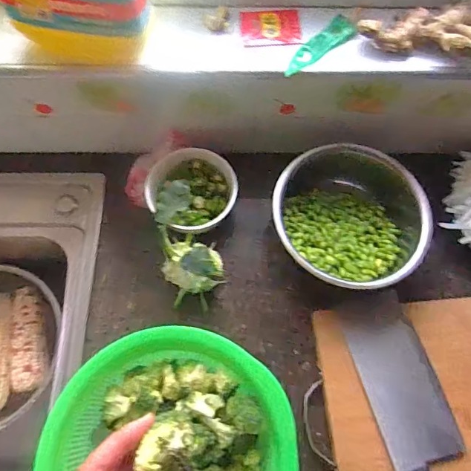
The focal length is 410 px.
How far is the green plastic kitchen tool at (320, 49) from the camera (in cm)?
46.8
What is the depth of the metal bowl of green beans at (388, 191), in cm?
52.7
